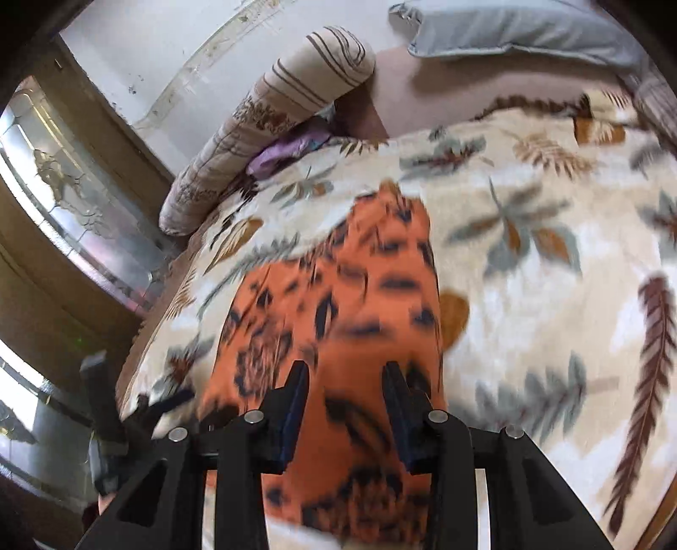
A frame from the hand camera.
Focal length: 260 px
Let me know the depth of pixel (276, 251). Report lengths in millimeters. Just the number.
378

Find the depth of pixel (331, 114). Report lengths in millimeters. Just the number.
512

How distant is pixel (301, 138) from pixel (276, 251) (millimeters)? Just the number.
298

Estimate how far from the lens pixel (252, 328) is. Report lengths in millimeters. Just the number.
232

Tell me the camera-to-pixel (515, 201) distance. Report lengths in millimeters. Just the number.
225

